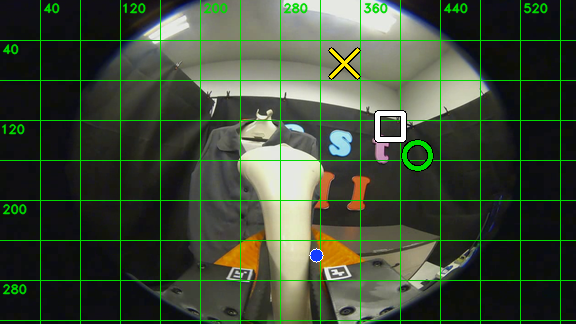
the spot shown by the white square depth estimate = 48.9 in
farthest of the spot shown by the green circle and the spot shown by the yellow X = The spot shown by the yellow X
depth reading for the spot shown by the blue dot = 3.4 in
